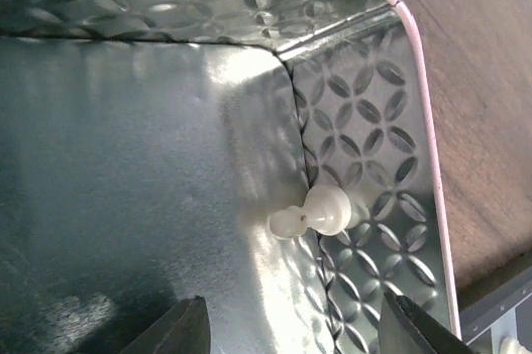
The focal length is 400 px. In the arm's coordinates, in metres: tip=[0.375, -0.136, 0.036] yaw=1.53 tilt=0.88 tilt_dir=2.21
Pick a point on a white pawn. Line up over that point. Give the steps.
White pawn: at (314, 216)
Going straight down, the gripper lands at: (238, 303)
Error right in the image ~ 0.016 m
Error up in the image ~ 0.025 m
Image right, in the arm's axes = (cos(yaw), sin(yaw)) = (cos(1.53), sin(1.53)) = (0.041, 0.999)
Image up, in the arm's axes = (-sin(yaw), cos(yaw)) = (-0.999, 0.041)
Move = error right * image right + error up * image up = 0.016 * (0.041, 0.999) + 0.025 * (-0.999, 0.041) = (-0.024, 0.017) m
Goal = tip + move = (0.375, -0.136) + (-0.024, 0.017) = (0.351, -0.119) m
Distance to move = sqrt((-0.024)**2 + 0.017**2) = 0.029 m
Lined up to begin with (within 0.02 m)? 0.029 >= 0.02, so no
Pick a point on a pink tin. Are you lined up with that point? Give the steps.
Pink tin: at (425, 123)
Going straight down, the gripper lands at: (238, 303)
Error right in the image ~ 0.021 m
Error up in the image ~ 0.047 m
Image right, in the arm's axes = (cos(yaw), sin(yaw)) = (cos(1.53), sin(1.53)) = (0.041, 0.999)
Image up, in the arm's axes = (-sin(yaw), cos(yaw)) = (-0.999, 0.041)
Move = error right * image right + error up * image up = 0.021 * (0.041, 0.999) + 0.047 * (-0.999, 0.041) = (-0.046, 0.023) m
Goal = tip + move = (0.375, -0.136) + (-0.046, 0.023) = (0.329, -0.113) m
Distance to move = sqrt((-0.046)**2 + 0.023**2) = 0.051 m
Lined up (within 0.02 m)? 0.051 >= 0.02, so no
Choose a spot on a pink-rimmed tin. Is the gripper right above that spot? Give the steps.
Pink-rimmed tin: at (369, 133)
Going straight down, the gripper lands at: (238, 303)
Error right in the image ~ 0.022 m
Error up in the image ~ 0.047 m
Image right, in the arm's axes = (cos(yaw), sin(yaw)) = (cos(1.53), sin(1.53)) = (0.041, 0.999)
Image up, in the arm's axes = (-sin(yaw), cos(yaw)) = (-0.999, 0.041)
Move = error right * image right + error up * image up = 0.022 * (0.041, 0.999) + 0.047 * (-0.999, 0.041) = (-0.046, 0.024) m
Goal = tip + move = (0.375, -0.136) + (-0.046, 0.024) = (0.329, -0.112) m
Distance to move = sqrt((-0.046)**2 + 0.024**2) = 0.052 m
Lined up (within 0.02 m)? 0.052 >= 0.02, so no
